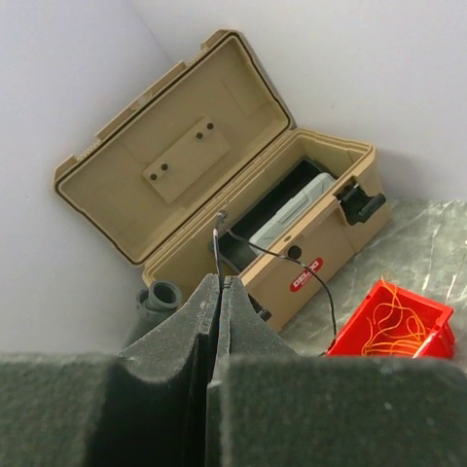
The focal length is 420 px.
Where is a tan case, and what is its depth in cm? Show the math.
Pixel: (198, 148)
Edges: (143, 273), (294, 124)
Size in the image = √((294 - 143)² + (273 - 124)²) = 212 px
Physical size ≈ 43.6 cm
Depth = focal length · physical size / size in the image = 420 · 43.6 / 212 = 86.4 cm
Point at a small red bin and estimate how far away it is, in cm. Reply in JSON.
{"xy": [436, 344], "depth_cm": 55.1}
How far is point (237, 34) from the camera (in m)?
0.78
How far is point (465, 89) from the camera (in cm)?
61.4
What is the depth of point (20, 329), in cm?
74.4
